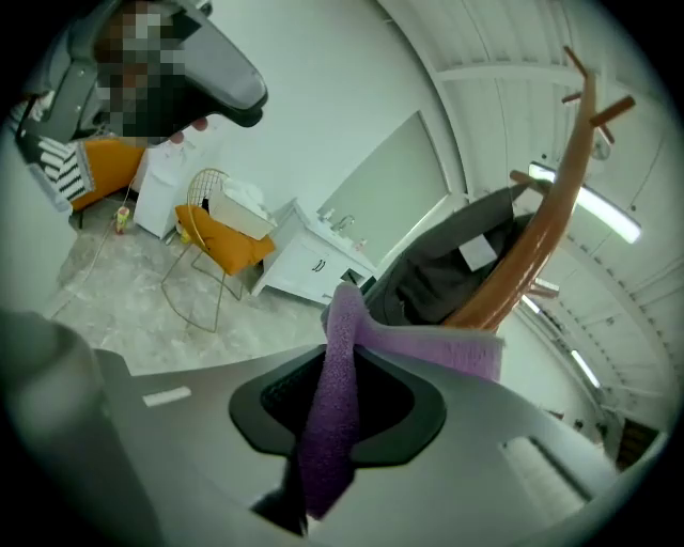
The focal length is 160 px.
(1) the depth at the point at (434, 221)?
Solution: 2418 millimeters
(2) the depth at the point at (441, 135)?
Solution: 1515 millimeters
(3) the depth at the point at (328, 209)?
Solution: 1643 millimeters
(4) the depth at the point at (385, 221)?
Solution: 2155 millimeters
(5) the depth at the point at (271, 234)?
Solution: 1425 millimeters
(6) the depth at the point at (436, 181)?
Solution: 2085 millimeters
